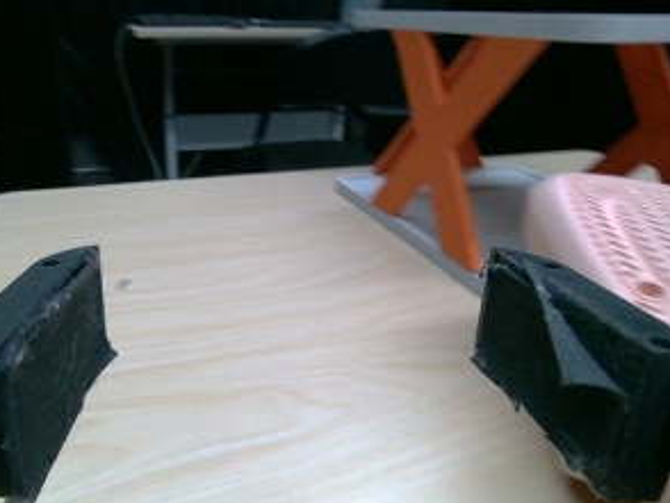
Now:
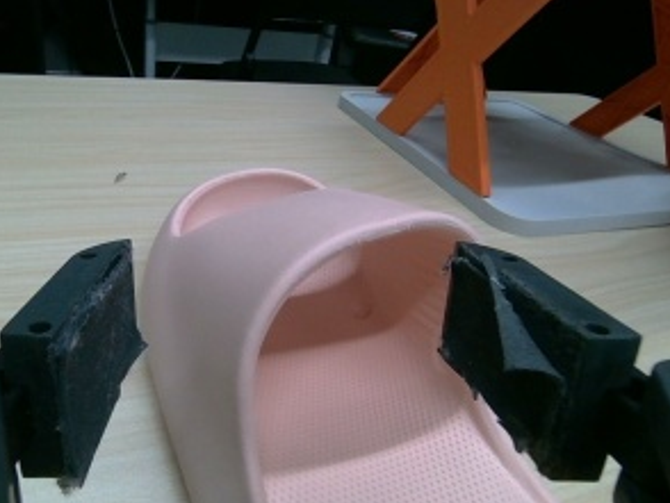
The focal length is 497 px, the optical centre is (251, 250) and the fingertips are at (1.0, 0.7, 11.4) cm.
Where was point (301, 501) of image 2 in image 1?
out of view
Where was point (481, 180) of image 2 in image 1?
[470, 257]
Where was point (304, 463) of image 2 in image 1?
out of view
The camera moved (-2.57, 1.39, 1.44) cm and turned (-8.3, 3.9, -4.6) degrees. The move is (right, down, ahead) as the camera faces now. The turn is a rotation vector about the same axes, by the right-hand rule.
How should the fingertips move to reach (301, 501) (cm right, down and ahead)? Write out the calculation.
Match in image 1: out of view, so can't triangulate
Estimated depth ≈ 13.7 cm
Right of the camera = (x - centre x) · depth / focal length = (301 - 251) · 13.7 / 497 = 1.4 cm
Down from the camera = (y - centre y) · depth / focal length = (501 - 250) · 13.7 / 497 = 6.9 cm
From the fingertips = (right, down, depth) - fingertips = (1.4, 6.9, 13.7) - (1.0, 0.7, 11.4) = (0.4, 6.2, 2.3) cm
Is that point where the fingertips would close? no
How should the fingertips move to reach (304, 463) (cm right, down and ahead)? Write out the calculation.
Match in image 1: out of view, so can't triangulate
Estimated depth ≈ 15.0 cm
Right of the camera = (x - centre x) · depth / focal length = (304 - 251) · 15.0 / 497 = 1.6 cm
Down from the camera = (y - centre y) · depth / focal length = (463 - 250) · 15.0 / 497 = 6.4 cm
From the fingertips = (right, down, depth) - fingertips = (1.6, 6.4, 15.0) - (1.0, 0.7, 11.4) = (0.6, 5.7, 3.6) cm
Is that point where the fingertips would close? no
